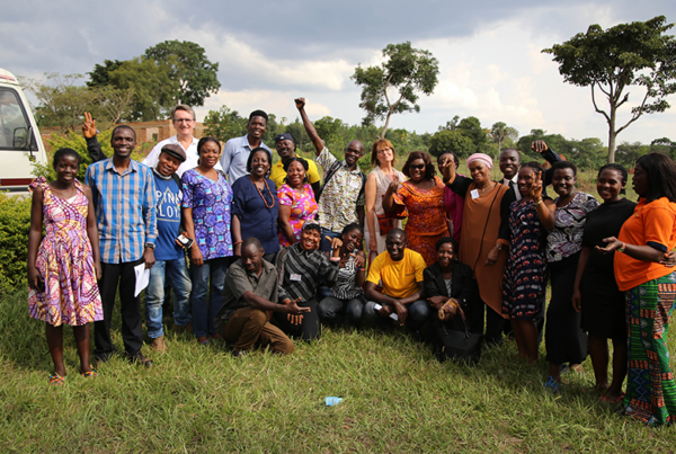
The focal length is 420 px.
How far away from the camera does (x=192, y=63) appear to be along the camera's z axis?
5478 centimetres

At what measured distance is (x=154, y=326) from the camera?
4.09 m

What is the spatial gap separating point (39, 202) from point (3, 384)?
147cm

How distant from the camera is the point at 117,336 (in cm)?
442

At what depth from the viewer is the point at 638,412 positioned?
9.94ft

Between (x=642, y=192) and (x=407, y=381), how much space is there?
2276 mm

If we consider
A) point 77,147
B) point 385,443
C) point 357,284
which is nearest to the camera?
point 385,443

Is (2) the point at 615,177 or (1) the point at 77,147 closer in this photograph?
(2) the point at 615,177

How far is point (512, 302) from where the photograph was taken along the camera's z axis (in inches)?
151

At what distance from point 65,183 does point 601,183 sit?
4148 mm

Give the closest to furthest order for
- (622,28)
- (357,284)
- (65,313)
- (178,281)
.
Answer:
1. (65,313)
2. (178,281)
3. (357,284)
4. (622,28)

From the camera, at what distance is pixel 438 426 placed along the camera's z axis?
3.00 metres

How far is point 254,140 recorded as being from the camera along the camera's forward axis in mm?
5145

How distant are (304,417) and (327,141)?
104 ft

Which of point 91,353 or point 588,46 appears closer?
point 91,353

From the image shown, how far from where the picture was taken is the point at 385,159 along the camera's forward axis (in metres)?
5.02

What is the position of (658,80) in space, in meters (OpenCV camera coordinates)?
(13.24, -6.05, 17.55)

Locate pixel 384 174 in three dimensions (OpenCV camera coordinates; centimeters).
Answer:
(56, -63, 505)

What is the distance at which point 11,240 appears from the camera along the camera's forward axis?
17.3ft

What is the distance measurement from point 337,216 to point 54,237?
280 cm

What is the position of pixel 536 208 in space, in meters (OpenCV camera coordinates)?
(1.64, -0.15, 3.51)

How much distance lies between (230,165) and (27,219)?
268cm

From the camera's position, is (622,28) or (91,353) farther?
(622,28)
